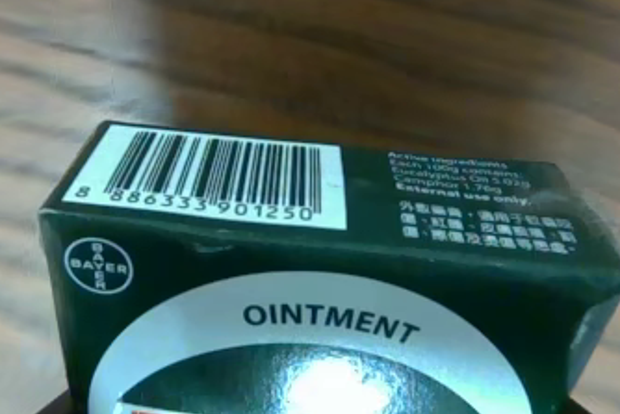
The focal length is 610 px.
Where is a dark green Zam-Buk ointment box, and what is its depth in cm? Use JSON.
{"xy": [335, 303], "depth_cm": 6.2}
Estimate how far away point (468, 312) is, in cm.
6.3
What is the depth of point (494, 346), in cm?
6.5
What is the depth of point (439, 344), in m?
0.065
